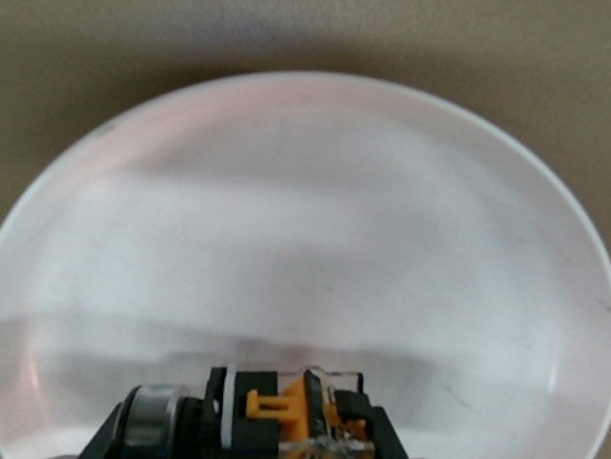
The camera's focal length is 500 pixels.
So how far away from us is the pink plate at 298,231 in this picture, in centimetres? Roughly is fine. 14 cm.
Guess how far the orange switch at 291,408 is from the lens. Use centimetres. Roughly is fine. 13 cm.
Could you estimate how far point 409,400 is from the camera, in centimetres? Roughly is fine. 16 cm.
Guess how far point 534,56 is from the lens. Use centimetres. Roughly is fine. 13 cm.
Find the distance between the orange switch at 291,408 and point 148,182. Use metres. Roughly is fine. 0.07 m.
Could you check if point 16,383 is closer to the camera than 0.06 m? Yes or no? No.
